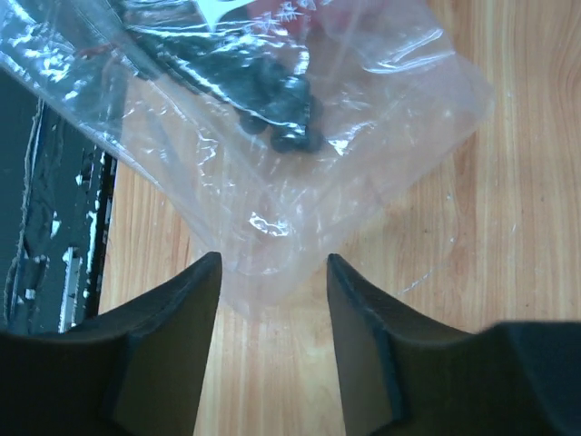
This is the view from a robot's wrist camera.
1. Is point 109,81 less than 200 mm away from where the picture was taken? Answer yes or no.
no
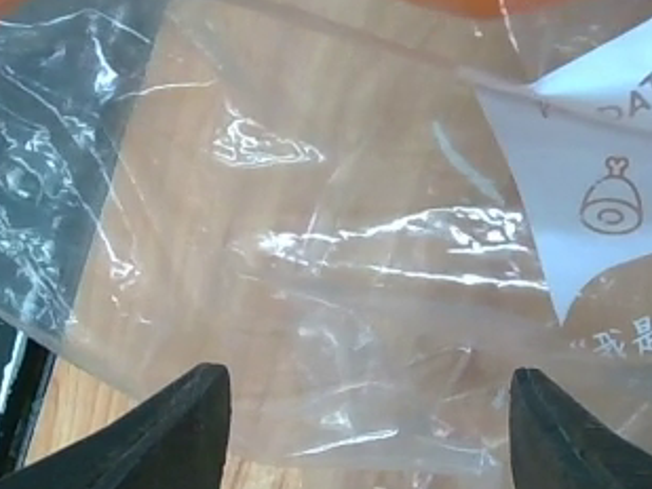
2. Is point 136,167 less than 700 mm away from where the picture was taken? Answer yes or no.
yes
